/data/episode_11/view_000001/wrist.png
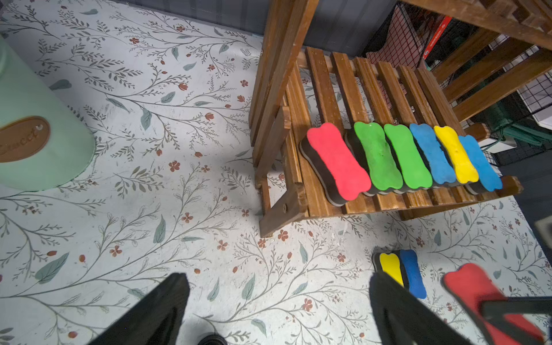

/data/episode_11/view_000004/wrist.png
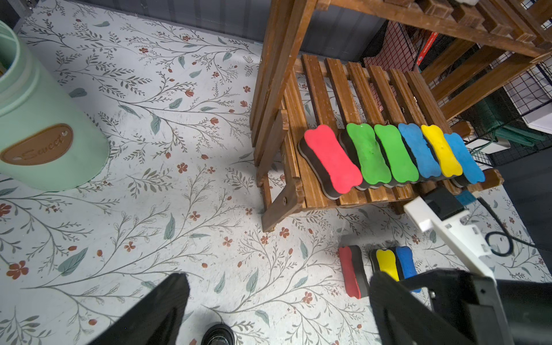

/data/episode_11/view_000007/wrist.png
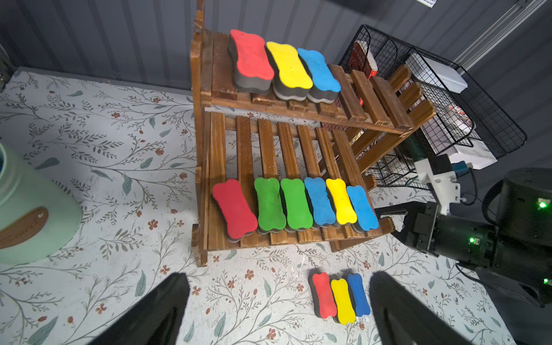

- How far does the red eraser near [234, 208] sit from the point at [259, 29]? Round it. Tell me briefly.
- Just about 42 centimeters.
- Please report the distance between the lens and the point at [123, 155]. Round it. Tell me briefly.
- It's 39 centimeters away.
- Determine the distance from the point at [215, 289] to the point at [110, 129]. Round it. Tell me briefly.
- The distance is about 38 centimeters.
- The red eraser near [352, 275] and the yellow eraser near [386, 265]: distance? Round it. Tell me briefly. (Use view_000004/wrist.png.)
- Somewhere around 8 centimeters.
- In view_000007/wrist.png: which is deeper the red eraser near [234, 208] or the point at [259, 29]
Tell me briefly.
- The point at [259, 29] is deeper.
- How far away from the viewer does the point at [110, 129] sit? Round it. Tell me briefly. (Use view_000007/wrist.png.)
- Somewhere near 41 centimeters.
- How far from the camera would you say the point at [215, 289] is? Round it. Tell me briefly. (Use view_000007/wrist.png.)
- The depth is 34 centimeters.
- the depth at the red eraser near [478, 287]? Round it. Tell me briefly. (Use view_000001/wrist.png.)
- Roughly 20 centimeters.
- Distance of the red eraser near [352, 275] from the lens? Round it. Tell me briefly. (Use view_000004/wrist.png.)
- The red eraser near [352, 275] sits about 30 centimeters away.
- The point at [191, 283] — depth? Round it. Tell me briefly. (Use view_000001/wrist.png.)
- The depth is 25 centimeters.
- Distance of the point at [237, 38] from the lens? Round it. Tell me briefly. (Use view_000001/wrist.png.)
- I'd estimate 44 centimeters.
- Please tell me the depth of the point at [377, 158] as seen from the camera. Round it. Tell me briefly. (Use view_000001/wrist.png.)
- Approximately 19 centimeters.
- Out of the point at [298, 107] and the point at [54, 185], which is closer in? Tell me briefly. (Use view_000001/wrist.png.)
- The point at [298, 107] is closer.
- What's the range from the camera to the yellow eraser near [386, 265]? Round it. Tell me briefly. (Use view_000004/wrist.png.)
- Roughly 33 centimeters from the viewpoint.
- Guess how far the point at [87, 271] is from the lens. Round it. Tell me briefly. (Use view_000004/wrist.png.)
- 24 centimeters or so.
